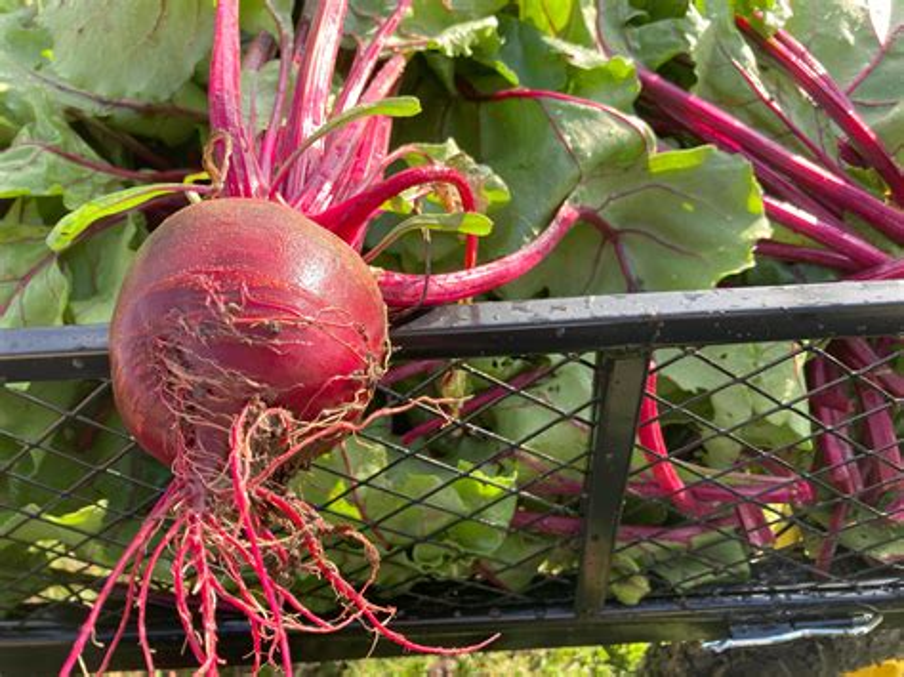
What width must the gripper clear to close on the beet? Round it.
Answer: Looks like 4 inches.
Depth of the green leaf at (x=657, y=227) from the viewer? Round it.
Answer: The camera is 30 inches from the green leaf at (x=657, y=227).
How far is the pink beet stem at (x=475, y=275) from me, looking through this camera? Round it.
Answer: The pink beet stem at (x=475, y=275) sits about 26 inches away.
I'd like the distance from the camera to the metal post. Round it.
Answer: Depth: 28 inches.
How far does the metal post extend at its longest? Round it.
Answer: Around 4 inches long.
